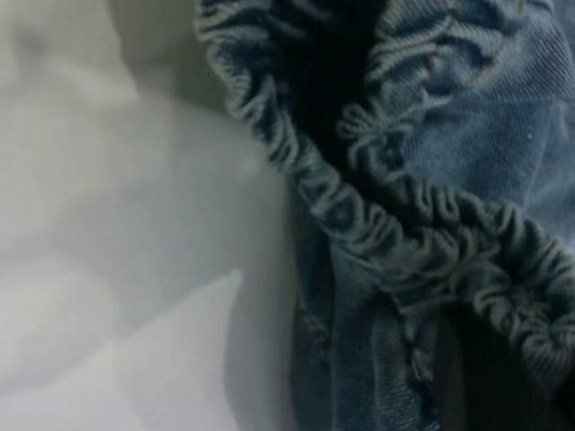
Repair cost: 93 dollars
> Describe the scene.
A blue denim garment with a puckered, elastic-looking edge fills the right side of the photo. It lies on a pale surface marked by soft grey shadows. The image is somewhat blurry, with a dark area at the lower right.
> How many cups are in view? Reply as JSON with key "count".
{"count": 0}
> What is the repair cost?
93 dollars
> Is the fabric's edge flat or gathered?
The edge is gathered into tight puckers.
> Can you tell how far pixel (467, 326) is from the camera?
about 11.4 centimeters
> what is the distance from camera to pixel (37, 343) minus the distance to pixel (457, 369)
about 3.1 centimeters
> Camera-to-puckered waistband located at (385, 225) range?
about 12.1 centimeters
> If you stretched a string from pixel (457, 369) straight to the puckered waistband located at (385, 225), how long would it be?
about 3.4 centimeters
